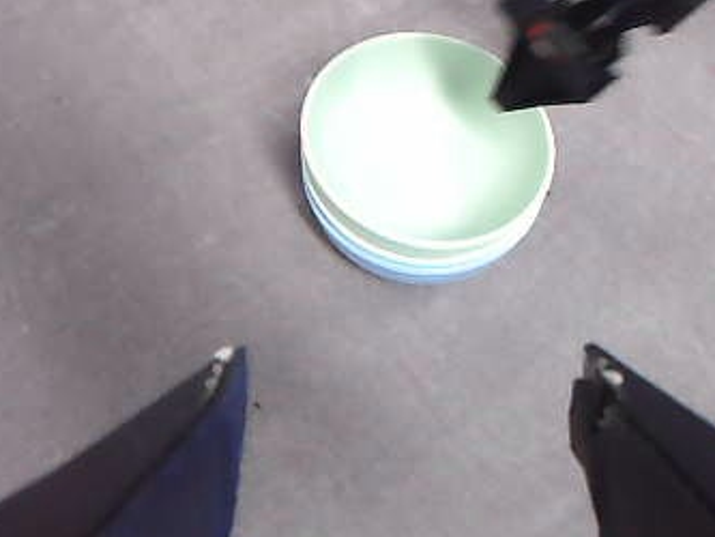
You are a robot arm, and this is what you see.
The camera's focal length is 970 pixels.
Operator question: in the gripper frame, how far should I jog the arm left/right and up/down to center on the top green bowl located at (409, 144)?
left: 0.3 centimetres; down: 10.9 centimetres

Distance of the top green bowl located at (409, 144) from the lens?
approx. 57.8 centimetres

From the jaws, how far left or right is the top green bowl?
left: 0.3 centimetres

